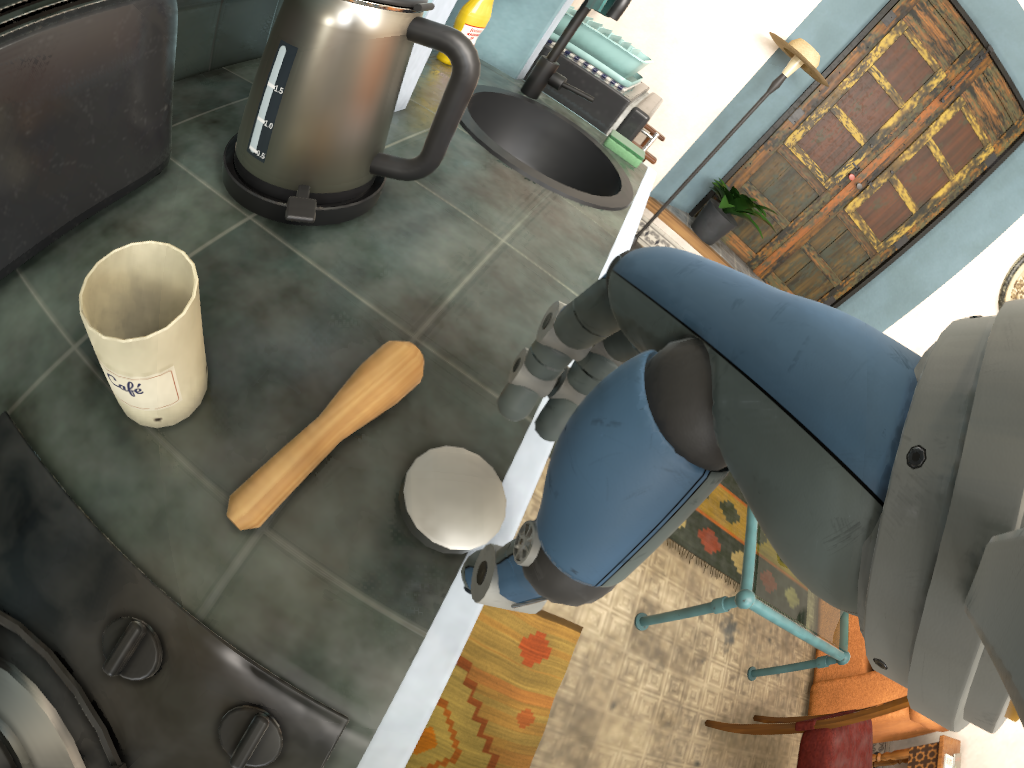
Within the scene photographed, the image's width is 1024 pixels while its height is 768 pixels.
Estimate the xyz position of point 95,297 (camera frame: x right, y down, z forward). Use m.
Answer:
(-0.235, -0.049, 0.175)

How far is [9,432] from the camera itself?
160 millimetres

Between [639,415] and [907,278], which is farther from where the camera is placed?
[907,278]

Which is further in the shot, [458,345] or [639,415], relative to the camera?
[458,345]

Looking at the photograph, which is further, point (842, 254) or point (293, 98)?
point (842, 254)

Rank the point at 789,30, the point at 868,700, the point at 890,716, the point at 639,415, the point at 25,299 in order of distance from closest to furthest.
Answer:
the point at 639,415
the point at 25,299
the point at 890,716
the point at 868,700
the point at 789,30

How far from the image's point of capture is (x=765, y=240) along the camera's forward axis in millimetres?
2520

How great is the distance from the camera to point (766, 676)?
1.344 m

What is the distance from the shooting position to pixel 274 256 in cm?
34.6

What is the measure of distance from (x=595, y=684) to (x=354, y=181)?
1301mm

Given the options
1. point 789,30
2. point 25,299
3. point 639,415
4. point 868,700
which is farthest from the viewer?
point 789,30

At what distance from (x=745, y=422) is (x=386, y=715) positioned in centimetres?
26.2

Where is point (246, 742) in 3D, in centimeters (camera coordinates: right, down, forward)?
(-13.1, 17.7, 14.5)

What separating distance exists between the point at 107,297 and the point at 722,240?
3.065 m

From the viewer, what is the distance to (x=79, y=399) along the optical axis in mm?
206

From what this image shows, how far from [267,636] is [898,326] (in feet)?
10.897

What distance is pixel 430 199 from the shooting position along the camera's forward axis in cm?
48.9

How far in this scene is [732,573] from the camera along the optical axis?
1535mm

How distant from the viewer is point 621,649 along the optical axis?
1161 mm

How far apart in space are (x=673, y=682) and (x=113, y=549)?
1514mm

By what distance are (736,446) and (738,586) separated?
184.6cm

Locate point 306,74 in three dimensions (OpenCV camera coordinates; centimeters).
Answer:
(-16.1, -24.3, 27.1)

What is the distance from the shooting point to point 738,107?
6.172 feet
